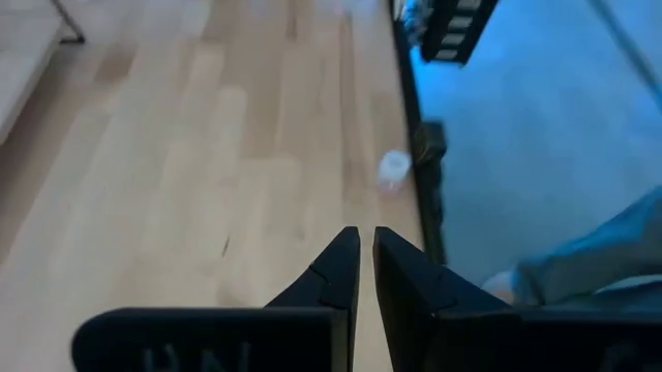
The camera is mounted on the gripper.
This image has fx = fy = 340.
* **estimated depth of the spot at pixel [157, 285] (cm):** 36.6
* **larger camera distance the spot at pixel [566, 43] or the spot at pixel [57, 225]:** spot at pixel [566, 43]
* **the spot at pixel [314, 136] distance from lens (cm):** 48.1
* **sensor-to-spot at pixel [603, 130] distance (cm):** 169.9
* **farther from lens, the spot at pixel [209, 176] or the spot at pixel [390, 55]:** spot at pixel [390, 55]
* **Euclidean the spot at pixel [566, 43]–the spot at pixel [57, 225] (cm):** 261.9
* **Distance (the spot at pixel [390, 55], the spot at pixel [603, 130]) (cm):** 170.7
